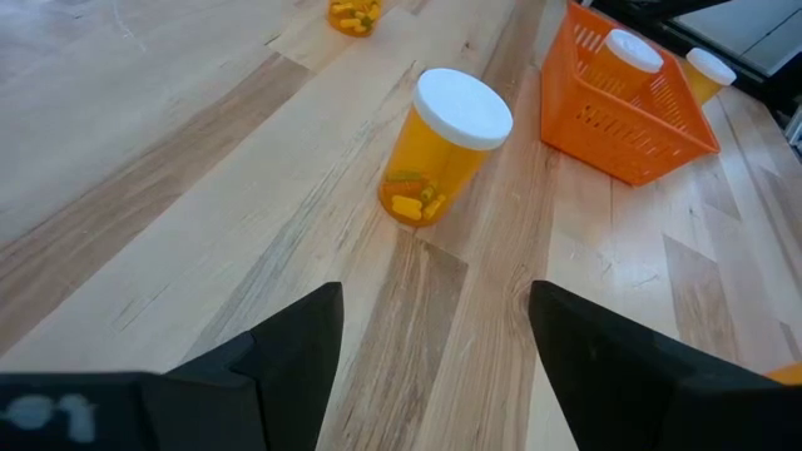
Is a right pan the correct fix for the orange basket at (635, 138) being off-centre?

Yes

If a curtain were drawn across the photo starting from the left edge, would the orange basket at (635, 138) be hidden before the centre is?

No

